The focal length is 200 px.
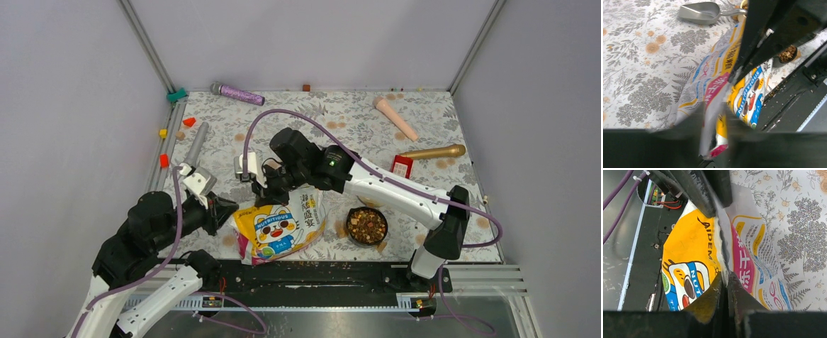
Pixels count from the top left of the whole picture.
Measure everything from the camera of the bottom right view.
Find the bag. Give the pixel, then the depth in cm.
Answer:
(690, 245), 19.0 cm

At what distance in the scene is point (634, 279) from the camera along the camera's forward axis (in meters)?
0.415

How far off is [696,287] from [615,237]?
0.297 metres

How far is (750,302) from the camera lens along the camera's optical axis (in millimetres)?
87

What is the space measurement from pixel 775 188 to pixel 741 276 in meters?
0.314

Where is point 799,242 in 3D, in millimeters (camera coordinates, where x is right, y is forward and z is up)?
(172, 395, 23)

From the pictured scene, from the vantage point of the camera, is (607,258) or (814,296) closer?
(814,296)

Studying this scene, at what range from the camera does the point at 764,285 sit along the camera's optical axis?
195 millimetres

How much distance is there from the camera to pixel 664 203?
1.390 ft

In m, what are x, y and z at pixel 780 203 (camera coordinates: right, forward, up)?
(0.138, 0.408, 0.106)

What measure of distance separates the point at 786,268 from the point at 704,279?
0.813ft

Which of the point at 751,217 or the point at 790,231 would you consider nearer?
the point at 751,217

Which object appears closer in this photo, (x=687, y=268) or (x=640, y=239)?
(x=687, y=268)

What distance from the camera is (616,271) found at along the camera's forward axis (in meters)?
0.421

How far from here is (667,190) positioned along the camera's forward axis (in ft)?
1.056

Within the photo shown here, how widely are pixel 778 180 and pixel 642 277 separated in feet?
1.144

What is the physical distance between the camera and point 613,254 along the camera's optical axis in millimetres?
427

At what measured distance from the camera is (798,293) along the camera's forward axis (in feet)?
1.257
